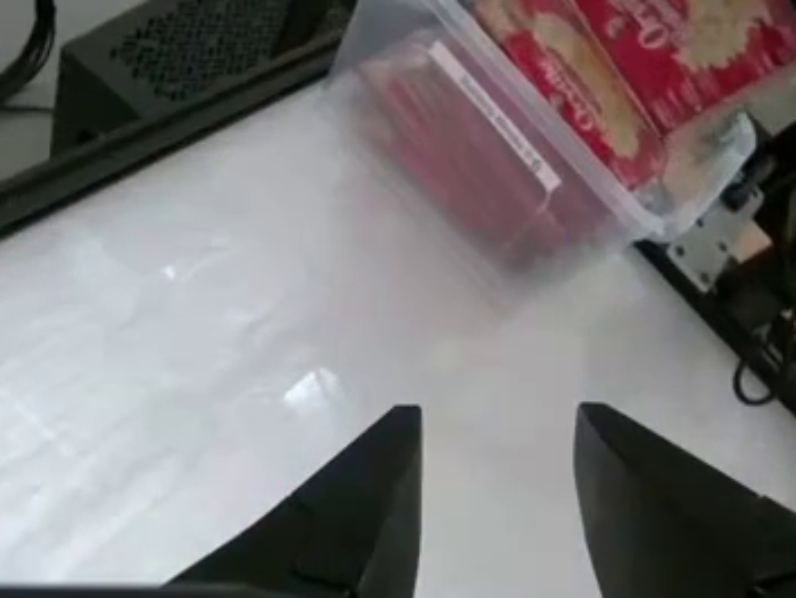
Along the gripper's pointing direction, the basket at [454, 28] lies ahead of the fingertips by 12.9 in.
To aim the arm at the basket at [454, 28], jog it 0.0 in left and 2.7 in up.
